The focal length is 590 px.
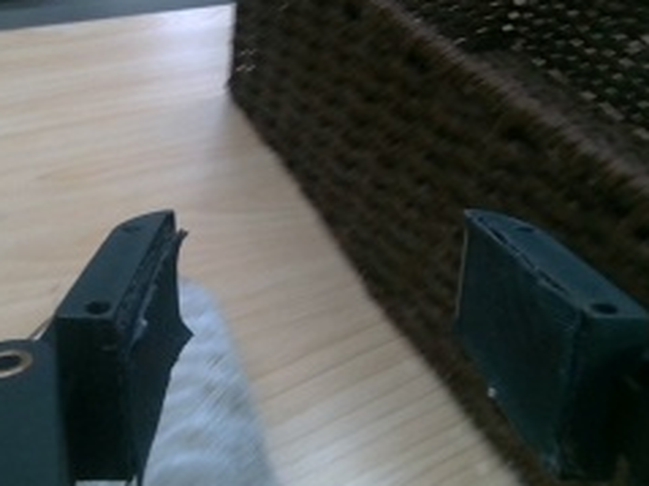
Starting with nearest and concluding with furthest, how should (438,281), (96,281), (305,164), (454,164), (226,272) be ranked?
(96,281) < (454,164) < (438,281) < (226,272) < (305,164)

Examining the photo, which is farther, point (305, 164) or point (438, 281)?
point (305, 164)

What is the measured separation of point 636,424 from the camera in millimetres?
72

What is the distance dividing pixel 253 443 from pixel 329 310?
0.07m

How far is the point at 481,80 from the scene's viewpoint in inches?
8.18

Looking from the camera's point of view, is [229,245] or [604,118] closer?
[229,245]

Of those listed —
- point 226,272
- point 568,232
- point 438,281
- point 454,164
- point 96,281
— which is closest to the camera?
point 96,281

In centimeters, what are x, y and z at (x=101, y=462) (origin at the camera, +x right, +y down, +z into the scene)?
(-2.8, 2.7, 7.2)

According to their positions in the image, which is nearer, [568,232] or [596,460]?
[596,460]

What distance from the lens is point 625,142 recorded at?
1.346ft

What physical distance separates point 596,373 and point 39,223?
27.2 centimetres

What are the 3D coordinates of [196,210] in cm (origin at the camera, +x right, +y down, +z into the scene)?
(-6.9, -1.7, 30.9)

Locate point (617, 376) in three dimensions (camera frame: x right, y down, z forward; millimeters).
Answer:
(34, 16, 74)

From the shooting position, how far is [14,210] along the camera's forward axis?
284 millimetres

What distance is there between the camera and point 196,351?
247 millimetres

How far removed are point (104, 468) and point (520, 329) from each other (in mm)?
58

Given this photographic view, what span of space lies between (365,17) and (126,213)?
5.99 inches

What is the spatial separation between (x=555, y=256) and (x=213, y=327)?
0.631ft

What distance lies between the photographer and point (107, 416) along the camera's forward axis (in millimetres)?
70

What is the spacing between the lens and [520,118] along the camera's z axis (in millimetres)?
200

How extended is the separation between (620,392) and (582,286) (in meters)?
0.01

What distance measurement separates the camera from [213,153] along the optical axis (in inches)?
13.64

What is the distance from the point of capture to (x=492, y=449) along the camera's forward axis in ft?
0.80
